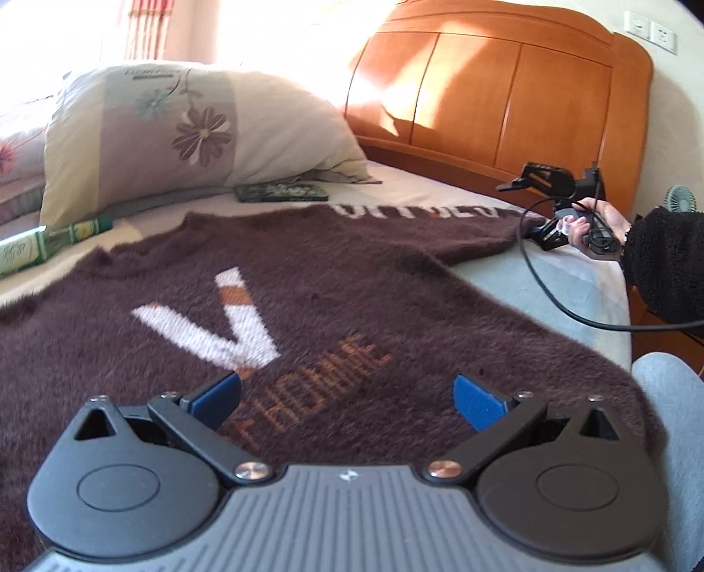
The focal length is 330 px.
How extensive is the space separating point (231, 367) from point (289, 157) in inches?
18.87

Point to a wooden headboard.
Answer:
(506, 100)

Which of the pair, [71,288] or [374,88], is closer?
[71,288]

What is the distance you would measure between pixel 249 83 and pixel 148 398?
58.7 centimetres

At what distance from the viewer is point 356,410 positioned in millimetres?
179

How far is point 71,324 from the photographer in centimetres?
19.7

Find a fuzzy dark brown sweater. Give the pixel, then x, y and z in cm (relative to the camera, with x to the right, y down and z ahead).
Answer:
(308, 272), at (-3.7, -2.2, 30.0)

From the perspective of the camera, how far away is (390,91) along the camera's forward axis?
32.99 inches

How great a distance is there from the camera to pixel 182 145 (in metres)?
0.43

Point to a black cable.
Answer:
[551, 298]

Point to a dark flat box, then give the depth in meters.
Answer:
[281, 192], 0.530 meters

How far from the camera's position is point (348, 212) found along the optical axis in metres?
0.45

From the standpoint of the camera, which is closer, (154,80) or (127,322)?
(127,322)

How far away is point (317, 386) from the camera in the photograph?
19.0cm

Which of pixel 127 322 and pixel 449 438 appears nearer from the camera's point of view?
pixel 449 438

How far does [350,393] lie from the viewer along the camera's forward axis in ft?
0.62

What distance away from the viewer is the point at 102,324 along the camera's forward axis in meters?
0.20

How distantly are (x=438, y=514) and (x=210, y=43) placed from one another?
2.41 m

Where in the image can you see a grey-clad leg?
[677,417]

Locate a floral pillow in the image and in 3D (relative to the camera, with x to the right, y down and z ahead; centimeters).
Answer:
(176,132), at (-26.9, -25.7, 41.5)

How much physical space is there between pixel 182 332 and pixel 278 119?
18.56 inches

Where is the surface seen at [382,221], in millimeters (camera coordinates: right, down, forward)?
(46, -103, 438)

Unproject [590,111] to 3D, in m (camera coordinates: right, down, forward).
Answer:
(0.576, -0.440, 0.525)
